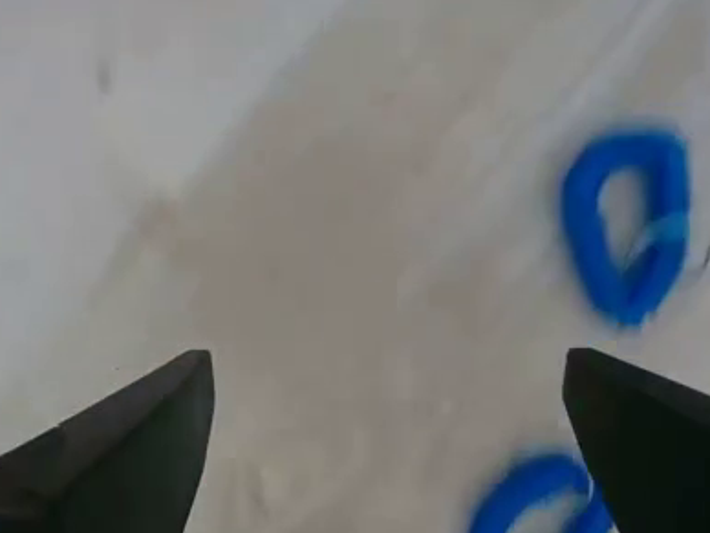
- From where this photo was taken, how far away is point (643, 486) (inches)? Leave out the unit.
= 3.4
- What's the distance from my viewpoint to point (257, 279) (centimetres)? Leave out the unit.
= 17.4
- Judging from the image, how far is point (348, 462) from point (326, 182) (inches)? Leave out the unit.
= 3.4
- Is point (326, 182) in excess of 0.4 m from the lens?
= No
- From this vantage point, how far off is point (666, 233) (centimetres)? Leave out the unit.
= 18.1
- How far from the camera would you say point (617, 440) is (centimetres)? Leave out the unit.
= 9.1
